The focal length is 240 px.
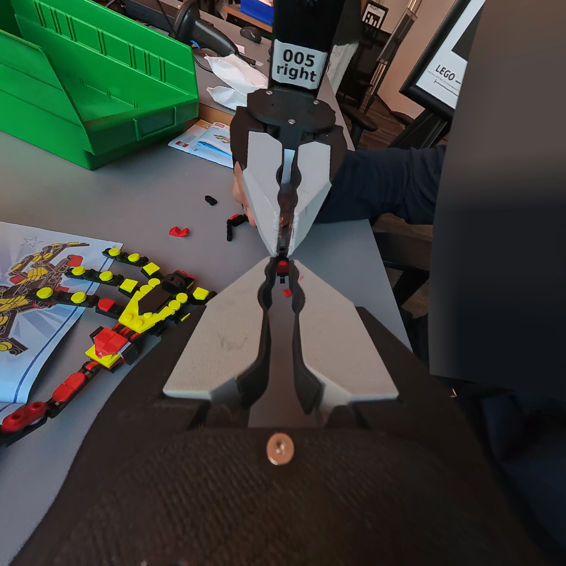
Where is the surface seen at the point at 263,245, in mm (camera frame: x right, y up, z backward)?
(-22, 43, -271)

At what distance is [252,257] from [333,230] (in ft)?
0.46

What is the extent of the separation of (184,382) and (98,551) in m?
0.03

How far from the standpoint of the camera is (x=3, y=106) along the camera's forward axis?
0.23 meters

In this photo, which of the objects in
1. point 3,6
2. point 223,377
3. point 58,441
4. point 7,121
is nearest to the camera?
point 223,377

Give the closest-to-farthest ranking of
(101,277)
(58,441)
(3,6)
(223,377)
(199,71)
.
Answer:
(223,377) < (58,441) < (101,277) < (3,6) < (199,71)

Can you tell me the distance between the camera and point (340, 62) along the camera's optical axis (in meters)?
2.27

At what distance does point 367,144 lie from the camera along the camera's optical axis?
3.07m

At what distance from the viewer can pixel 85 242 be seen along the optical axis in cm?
20.4

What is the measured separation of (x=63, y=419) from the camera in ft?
0.43

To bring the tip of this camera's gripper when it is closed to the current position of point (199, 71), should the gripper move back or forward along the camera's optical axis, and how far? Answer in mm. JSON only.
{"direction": "forward", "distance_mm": 369}

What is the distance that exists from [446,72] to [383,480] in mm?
751

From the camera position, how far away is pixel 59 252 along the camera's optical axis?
192mm

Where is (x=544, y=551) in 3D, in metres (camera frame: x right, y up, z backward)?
(0.218, -0.224, -0.198)

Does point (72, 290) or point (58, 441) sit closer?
point (58, 441)

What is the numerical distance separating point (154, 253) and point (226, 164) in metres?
0.20

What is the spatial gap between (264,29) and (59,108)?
8.415ft

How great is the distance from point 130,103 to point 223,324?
18.72 inches

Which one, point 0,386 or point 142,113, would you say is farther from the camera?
point 142,113

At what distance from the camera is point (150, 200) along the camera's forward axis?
0.857 ft

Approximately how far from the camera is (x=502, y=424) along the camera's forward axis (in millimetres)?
223

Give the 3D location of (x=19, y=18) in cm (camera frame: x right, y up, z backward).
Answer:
(-38.0, 38.2, -34.3)

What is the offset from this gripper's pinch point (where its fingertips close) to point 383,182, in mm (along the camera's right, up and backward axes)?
(137, 122, -171)

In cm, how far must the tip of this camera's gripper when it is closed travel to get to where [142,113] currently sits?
26.8

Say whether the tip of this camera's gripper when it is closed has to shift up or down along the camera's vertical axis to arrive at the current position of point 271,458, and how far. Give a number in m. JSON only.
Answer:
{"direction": "down", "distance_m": 0.052}

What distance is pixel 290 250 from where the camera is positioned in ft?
0.47

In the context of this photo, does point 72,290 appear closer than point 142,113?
Yes
